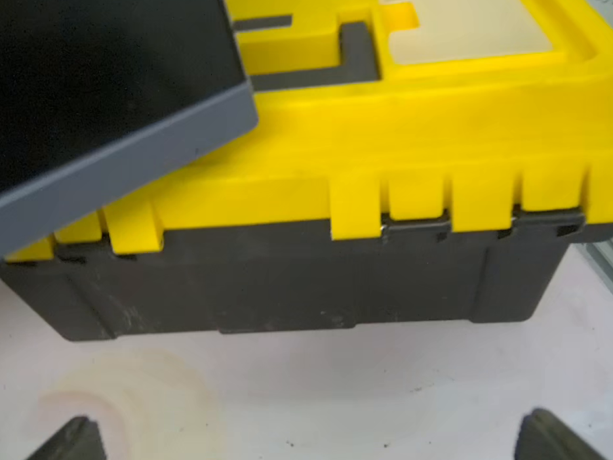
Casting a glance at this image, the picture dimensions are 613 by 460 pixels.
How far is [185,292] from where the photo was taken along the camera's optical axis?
27.2 centimetres

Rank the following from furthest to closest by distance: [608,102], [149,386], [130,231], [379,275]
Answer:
[149,386]
[379,275]
[130,231]
[608,102]

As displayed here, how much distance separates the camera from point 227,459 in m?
0.27

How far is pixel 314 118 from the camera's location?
0.18 meters

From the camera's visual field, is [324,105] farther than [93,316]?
No

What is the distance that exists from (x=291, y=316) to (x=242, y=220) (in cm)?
11.1

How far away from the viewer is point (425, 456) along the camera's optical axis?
26.1cm

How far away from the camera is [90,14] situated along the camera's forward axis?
11.9cm

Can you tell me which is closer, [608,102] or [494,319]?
[608,102]

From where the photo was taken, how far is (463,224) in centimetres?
19.1

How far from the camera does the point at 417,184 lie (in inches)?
7.25

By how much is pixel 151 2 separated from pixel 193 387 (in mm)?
240

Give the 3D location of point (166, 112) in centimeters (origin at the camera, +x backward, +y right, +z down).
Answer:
(-14.3, -4.7, -3.7)

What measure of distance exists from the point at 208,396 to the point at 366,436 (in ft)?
0.34

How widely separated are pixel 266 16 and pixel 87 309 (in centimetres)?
20.5

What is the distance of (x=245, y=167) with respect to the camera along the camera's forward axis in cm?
18.9

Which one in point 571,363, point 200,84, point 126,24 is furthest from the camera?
point 571,363

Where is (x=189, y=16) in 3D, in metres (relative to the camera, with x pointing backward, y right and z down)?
(-0.133, -0.037, -0.063)

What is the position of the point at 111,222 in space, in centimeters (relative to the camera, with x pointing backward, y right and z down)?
(-20.0, -8.9, -0.4)

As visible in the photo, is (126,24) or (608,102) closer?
(126,24)

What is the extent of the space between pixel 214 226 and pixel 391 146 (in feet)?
0.29

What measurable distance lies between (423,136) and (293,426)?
0.19 meters

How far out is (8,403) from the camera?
1.022ft
